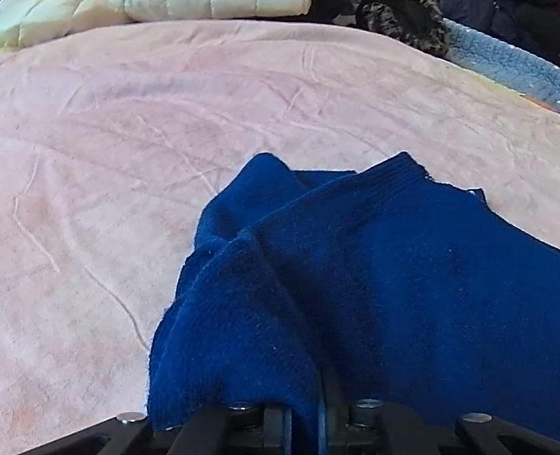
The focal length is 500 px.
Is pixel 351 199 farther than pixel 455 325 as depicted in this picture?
Yes

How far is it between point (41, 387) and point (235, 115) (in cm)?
26.7

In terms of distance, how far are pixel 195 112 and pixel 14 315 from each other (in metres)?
0.23

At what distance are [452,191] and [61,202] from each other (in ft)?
0.82

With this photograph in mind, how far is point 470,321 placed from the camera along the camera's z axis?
0.23 meters

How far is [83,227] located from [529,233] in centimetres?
29.9

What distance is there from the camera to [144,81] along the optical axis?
0.42 metres

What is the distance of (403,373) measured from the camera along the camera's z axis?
0.659 ft

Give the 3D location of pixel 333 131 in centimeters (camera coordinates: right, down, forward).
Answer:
(4.2, -7.7, 39.3)

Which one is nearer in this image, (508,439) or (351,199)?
(508,439)

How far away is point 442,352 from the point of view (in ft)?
0.70

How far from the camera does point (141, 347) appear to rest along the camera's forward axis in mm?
209

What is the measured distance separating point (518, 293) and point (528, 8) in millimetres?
1457

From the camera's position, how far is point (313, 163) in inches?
13.91

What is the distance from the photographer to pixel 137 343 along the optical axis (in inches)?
8.30

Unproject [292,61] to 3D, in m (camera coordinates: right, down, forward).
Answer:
(0.011, -0.172, 0.500)

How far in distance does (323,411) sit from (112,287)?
0.515 feet

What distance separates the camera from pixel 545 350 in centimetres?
22.1

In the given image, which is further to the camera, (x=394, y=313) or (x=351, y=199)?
(x=351, y=199)

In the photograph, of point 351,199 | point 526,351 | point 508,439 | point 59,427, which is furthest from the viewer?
point 351,199

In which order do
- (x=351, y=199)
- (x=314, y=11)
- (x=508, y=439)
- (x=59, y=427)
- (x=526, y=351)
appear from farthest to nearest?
1. (x=314, y=11)
2. (x=351, y=199)
3. (x=526, y=351)
4. (x=59, y=427)
5. (x=508, y=439)

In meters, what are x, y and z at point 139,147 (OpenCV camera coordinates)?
(-0.097, -0.056, 0.334)

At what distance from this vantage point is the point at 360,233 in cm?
27.7
